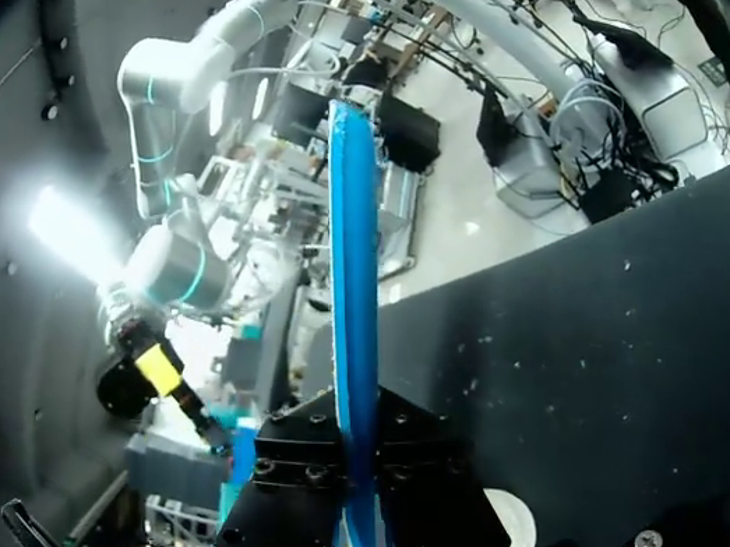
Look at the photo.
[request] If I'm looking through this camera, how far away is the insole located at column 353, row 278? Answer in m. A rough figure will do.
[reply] 0.07 metres
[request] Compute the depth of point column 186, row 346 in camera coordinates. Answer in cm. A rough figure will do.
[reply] 373 centimetres
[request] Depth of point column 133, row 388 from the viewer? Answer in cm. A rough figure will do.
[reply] 22 centimetres
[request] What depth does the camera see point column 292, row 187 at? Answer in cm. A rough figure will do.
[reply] 209 centimetres
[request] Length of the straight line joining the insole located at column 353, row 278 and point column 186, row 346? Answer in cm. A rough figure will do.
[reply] 465 centimetres
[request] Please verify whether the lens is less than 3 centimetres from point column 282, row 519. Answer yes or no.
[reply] no
